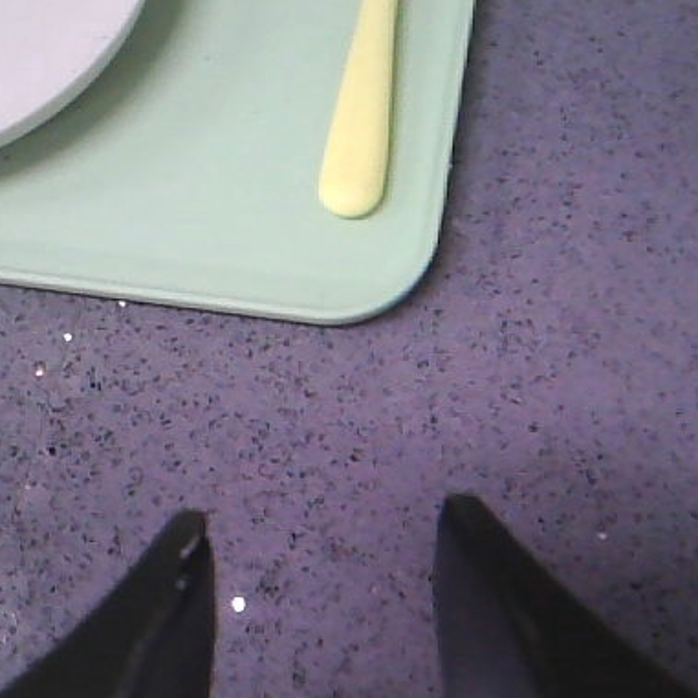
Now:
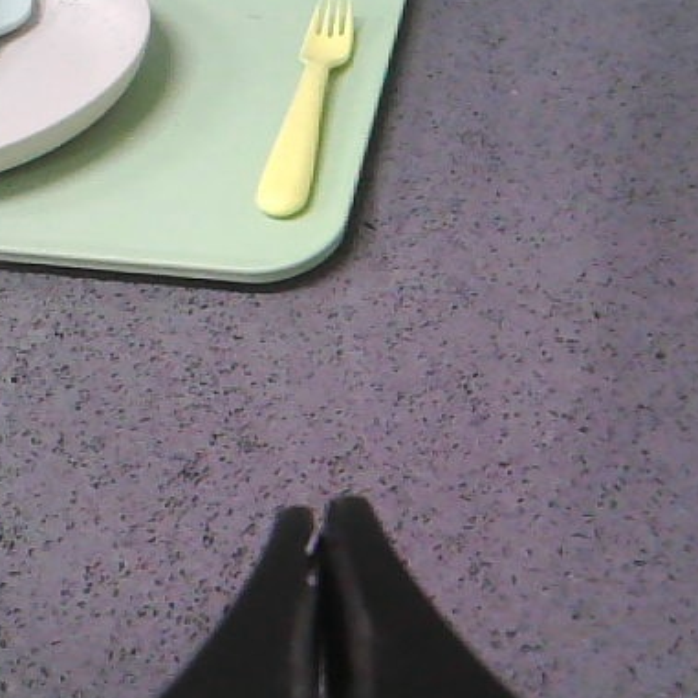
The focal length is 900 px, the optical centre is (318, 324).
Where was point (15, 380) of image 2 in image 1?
[53, 451]
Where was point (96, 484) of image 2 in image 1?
hidden
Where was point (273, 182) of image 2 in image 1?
[340, 166]
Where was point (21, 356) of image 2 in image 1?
[55, 416]
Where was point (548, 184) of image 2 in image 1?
[686, 160]
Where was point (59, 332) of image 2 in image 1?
[96, 382]
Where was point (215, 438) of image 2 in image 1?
[294, 540]
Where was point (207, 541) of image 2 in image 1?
[297, 680]
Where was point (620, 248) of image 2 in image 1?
out of view
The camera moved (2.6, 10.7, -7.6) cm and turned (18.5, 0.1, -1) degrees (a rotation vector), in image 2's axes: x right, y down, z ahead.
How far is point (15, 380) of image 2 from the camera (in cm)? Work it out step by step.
Match in image 1: (53, 451)
Lens distortion: small
Without the rotation = (53, 451) rotated by (-18.5, -0.1, 1) degrees = (18, 768)
Parallax in y = 768 - 380 = 388 px
Pixels from centre = 768 - 324 = 444 px
Depth = (focal length · move down - pixels from centre · move ahead) / parallax = (900 · 10.7 - 444 · (-7.6)) / 388 = (9630 - (-3374.4)) / 388 = 13004.4 / 388 = 33.5 cm
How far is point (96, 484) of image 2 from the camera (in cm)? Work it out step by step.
Match in image 1: hidden, so can't triangulate
Estimated depth ≈ 30.1 cm
